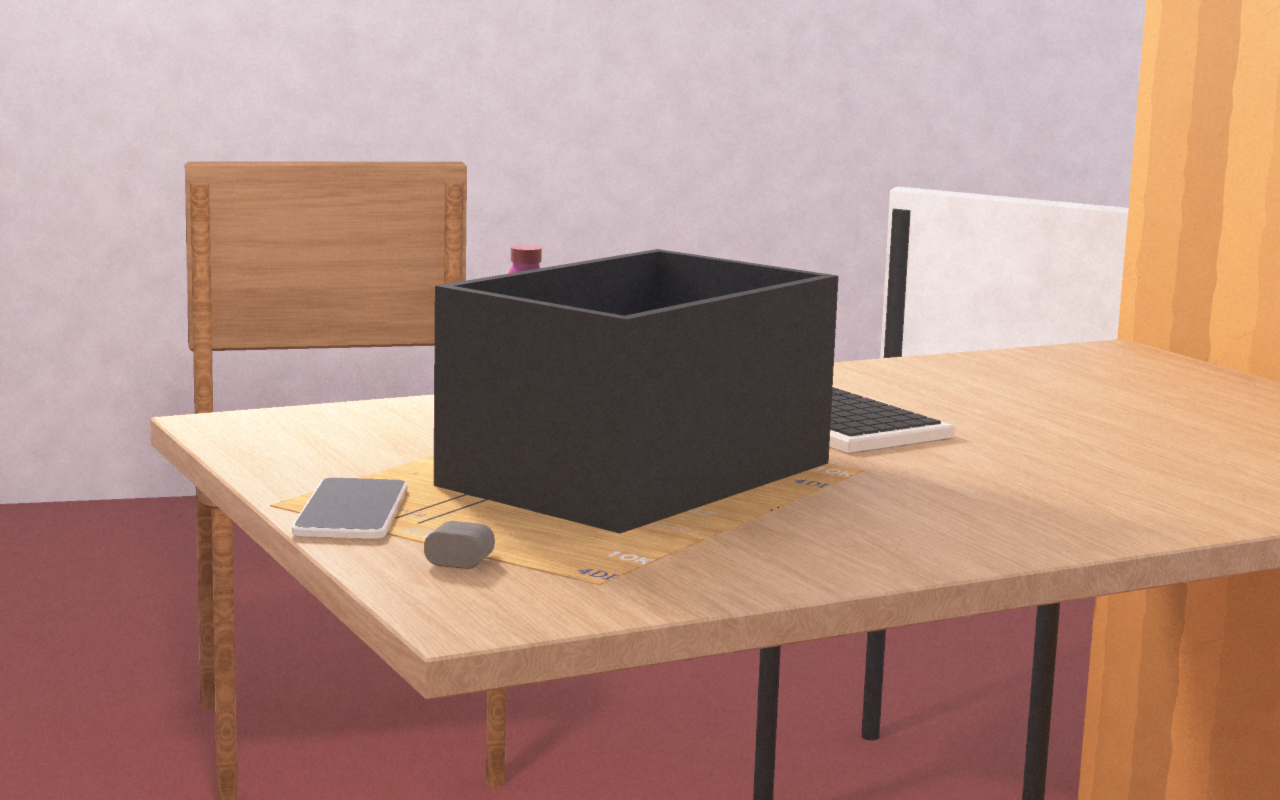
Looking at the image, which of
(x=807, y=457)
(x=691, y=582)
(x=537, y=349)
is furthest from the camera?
(x=807, y=457)

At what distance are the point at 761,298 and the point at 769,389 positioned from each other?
0.082m

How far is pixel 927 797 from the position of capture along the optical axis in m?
2.893

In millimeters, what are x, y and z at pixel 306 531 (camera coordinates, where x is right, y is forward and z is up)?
(-254, 1528, -100)

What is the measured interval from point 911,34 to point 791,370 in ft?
9.604

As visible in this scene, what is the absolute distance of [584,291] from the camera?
178.7 cm

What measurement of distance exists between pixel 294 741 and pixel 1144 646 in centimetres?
129.1

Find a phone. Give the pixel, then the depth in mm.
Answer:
[350,509], 1580 mm

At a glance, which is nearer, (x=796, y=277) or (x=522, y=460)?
(x=522, y=460)

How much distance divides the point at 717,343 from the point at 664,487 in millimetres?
126

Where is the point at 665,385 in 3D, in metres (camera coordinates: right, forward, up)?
(0.020, 1.582, 0.011)

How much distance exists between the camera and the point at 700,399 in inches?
63.91

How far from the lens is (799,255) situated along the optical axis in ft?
14.924

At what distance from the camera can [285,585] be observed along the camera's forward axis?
147.05 inches

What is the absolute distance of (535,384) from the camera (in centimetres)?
159.6

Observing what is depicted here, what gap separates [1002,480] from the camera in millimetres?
1764

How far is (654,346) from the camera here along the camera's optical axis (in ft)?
5.126

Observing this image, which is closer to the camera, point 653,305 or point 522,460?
point 522,460
